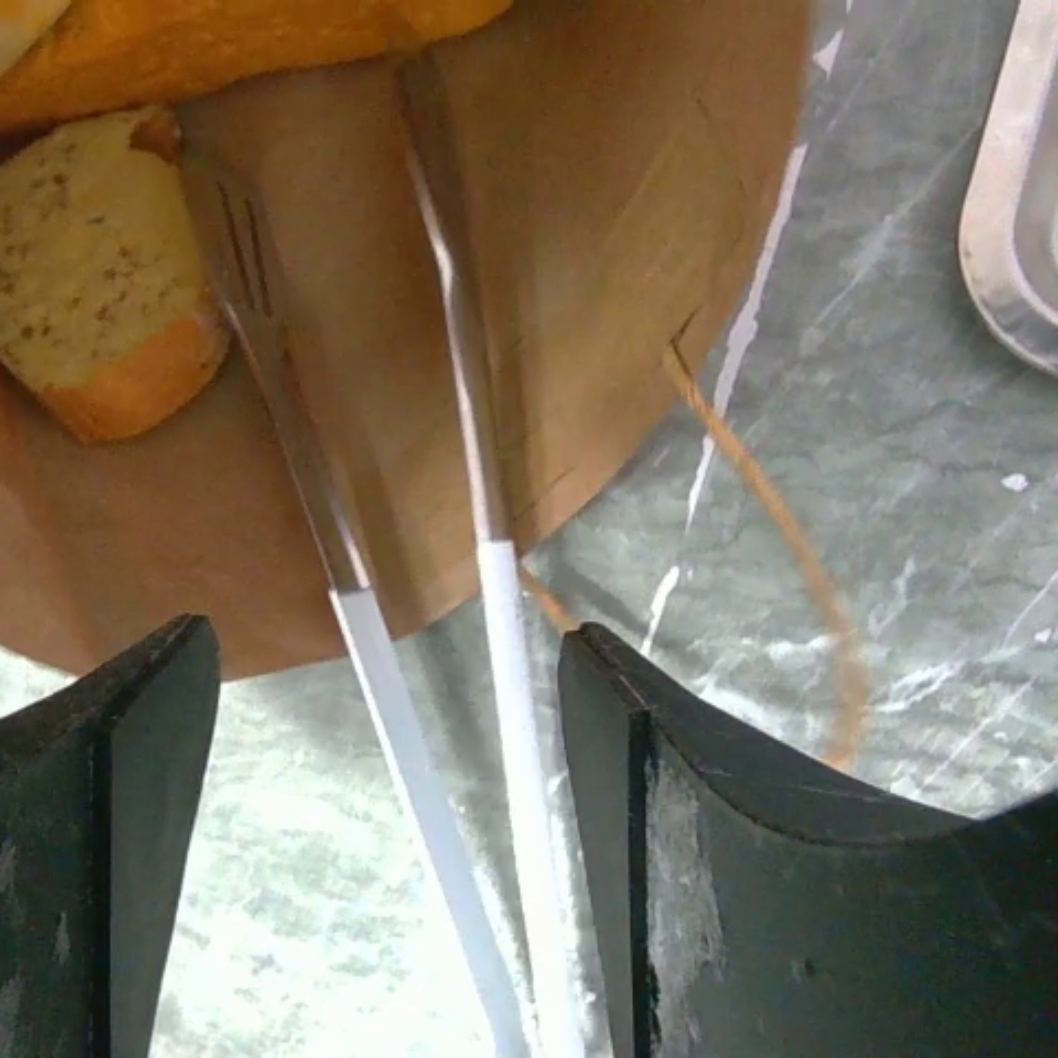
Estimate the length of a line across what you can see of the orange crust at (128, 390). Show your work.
True span: about 5.6 cm
Edge pixels: (62, 424), (226, 343)
Span in pixels = sqrt((226 - 62)^2 + (424 - 343)^2) = 183 px
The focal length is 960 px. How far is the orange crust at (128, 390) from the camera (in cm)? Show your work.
Distance from the camera = focal length * true span / span in pixels = 960 * 5.6 / 183 = 29.4 cm
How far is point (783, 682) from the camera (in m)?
0.24
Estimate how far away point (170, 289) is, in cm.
28.4
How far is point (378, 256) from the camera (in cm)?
29.0
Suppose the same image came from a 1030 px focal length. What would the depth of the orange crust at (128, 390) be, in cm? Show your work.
Distance from the camera = focal length * true span / span in pixels = 1030 * 5.6 / 183 = 31.5 cm
